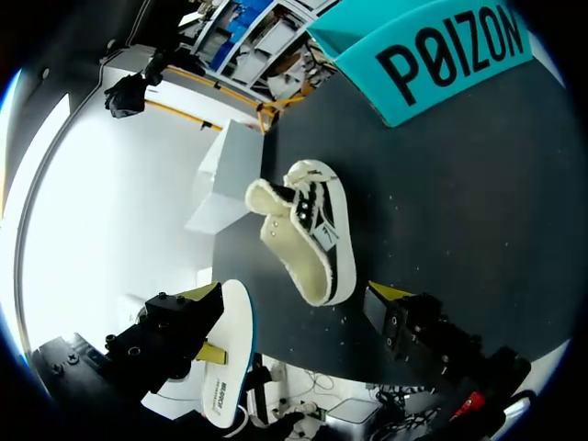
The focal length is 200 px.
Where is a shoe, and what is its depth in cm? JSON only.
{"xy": [308, 221], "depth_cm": 25.4}
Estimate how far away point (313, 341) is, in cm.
28.6
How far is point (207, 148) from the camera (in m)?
1.710
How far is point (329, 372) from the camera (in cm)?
24.2
